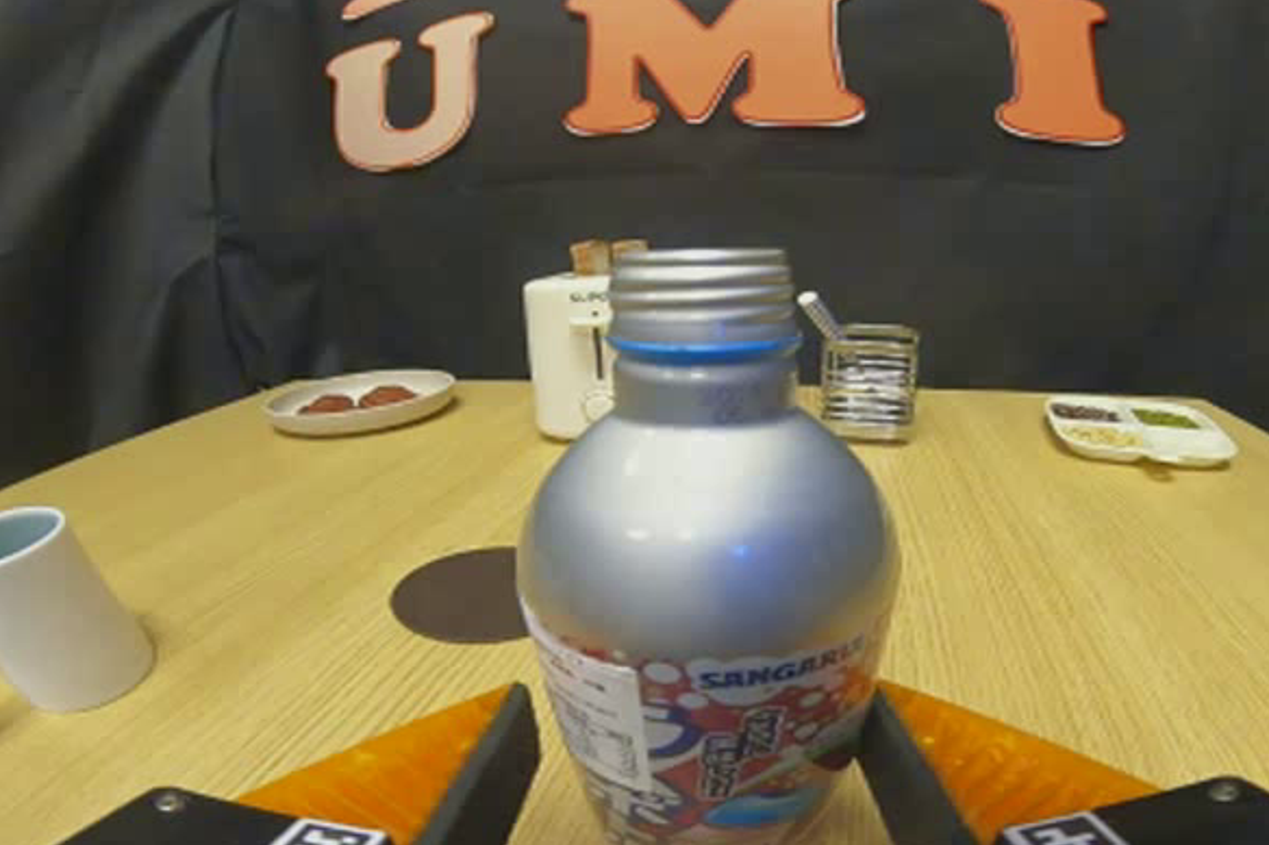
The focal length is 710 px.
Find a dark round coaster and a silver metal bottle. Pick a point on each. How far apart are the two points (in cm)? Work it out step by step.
Dark round coaster: pixel (455, 596), depth: about 34.1 cm
Silver metal bottle: pixel (705, 576), depth: about 10.6 cm
Gap across the image: about 13.3 cm
Depth gap = 34.1 - 10.6 = 23.5 cm
Total distance = sqrt(gap across the image^2 + depth gap^2) = sqrt(13.3^2 + 23.5^2) = 27.0 cm
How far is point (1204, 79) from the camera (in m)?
0.559
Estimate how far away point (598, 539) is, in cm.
11.1
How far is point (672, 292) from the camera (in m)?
0.106
